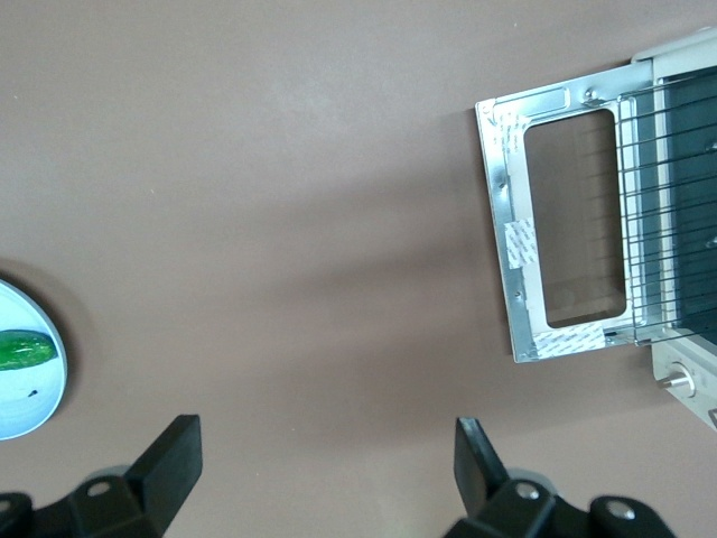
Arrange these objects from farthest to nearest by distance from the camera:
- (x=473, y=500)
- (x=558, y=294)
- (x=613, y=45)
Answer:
1. (x=558, y=294)
2. (x=613, y=45)
3. (x=473, y=500)

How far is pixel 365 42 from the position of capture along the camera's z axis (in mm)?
435

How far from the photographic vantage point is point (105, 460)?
0.580 m

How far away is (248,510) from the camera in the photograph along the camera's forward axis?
60.3 centimetres

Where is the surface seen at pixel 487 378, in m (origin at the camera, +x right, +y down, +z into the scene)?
(0.157, 0.137, 0.543)

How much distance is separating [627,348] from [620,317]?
81mm

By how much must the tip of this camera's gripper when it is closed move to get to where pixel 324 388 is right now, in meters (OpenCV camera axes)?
(-0.040, 0.097, 0.392)

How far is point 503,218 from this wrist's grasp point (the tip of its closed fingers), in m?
0.349

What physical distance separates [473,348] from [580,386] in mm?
152

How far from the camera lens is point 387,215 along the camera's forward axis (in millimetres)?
485

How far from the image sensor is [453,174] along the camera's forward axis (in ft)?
1.550

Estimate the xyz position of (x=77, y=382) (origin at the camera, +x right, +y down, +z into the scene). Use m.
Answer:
(-0.365, 0.144, 0.546)

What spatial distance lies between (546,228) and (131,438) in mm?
589

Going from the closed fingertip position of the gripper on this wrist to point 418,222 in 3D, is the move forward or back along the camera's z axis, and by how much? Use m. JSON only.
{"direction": "forward", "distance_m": 0.332}

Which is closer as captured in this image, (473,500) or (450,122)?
(473,500)

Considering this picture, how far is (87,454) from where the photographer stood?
1.892 feet

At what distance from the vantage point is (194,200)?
0.479 m

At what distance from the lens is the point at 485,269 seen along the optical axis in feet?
1.650

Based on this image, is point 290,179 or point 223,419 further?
point 223,419

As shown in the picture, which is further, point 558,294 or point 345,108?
point 558,294

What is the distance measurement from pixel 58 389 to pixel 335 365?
0.346m

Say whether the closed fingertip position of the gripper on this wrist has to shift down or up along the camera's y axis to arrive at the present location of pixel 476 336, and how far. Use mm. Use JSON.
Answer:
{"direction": "down", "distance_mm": 29}

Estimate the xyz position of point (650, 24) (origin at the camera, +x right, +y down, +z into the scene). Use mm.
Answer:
(287, -246, 428)

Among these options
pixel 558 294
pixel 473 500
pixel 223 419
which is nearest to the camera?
pixel 473 500

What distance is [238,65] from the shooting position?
44.0 centimetres

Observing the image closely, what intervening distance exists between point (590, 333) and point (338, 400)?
31.1 cm

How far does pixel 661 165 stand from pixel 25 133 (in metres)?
0.663
